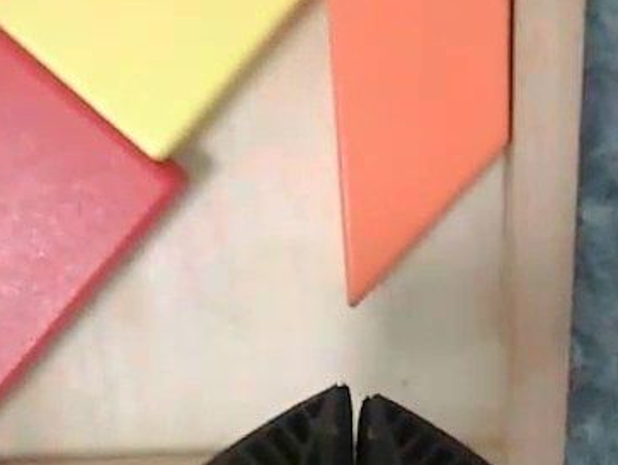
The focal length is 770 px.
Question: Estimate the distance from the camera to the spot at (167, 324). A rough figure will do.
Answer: ~13 centimeters.

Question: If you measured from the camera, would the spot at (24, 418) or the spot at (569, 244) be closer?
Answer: The spot at (569, 244).

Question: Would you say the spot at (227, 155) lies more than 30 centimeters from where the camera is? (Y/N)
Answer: N.

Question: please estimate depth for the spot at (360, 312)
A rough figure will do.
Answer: ~13 centimeters.

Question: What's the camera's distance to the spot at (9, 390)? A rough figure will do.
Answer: ~13 centimeters.

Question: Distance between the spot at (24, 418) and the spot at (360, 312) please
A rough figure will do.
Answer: ~6 centimeters.

